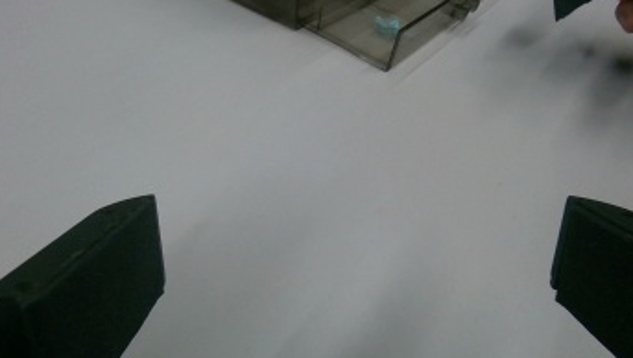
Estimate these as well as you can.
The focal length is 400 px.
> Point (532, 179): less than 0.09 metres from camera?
No
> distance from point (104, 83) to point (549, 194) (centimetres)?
26.0 centimetres
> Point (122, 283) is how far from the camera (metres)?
0.074 metres
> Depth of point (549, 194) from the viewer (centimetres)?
21.5 centimetres
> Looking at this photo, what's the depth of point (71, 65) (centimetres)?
24.5 centimetres
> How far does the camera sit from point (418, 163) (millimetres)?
221 millimetres
